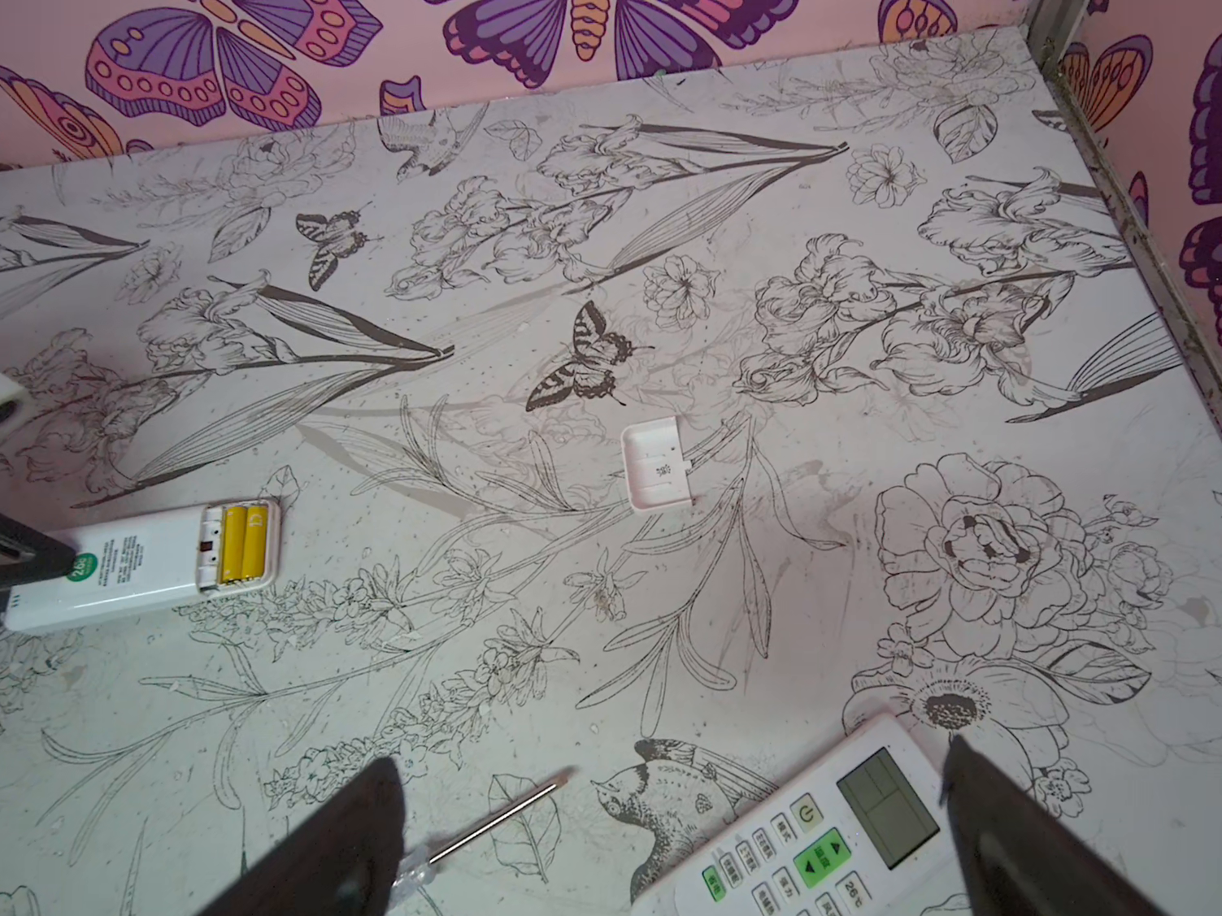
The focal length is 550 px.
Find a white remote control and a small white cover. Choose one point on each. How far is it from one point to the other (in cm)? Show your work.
White remote control: pixel (133, 566), depth ≈ 32.5 cm
Small white cover: pixel (658, 464), depth ≈ 33.2 cm
Difference across the image ≈ 31.5 cm
Depth difference = 33.2 − 32.5 = 0.7 cm
Straight-line distance = √(difference across the image² + depth difference²) = √(31.5² + 0.7²) = 31.5 cm
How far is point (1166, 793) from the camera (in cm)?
23.8
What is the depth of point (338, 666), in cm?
30.6
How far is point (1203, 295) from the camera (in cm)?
37.2
